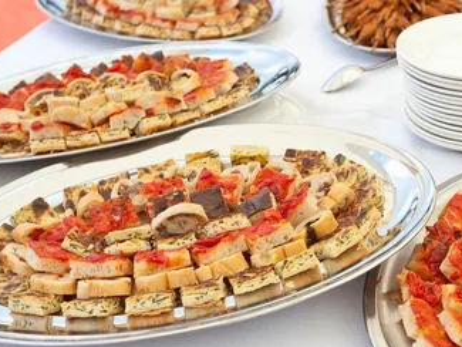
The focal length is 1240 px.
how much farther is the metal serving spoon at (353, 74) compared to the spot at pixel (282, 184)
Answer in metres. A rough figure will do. Roughly 0.3 metres
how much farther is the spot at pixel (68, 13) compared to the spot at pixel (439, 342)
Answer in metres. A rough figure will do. Roughly 0.8 metres
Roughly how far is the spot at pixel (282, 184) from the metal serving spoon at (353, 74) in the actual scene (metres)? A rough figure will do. Roughly 0.4 metres
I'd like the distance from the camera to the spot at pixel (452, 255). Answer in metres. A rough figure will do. Roughly 1.2 metres
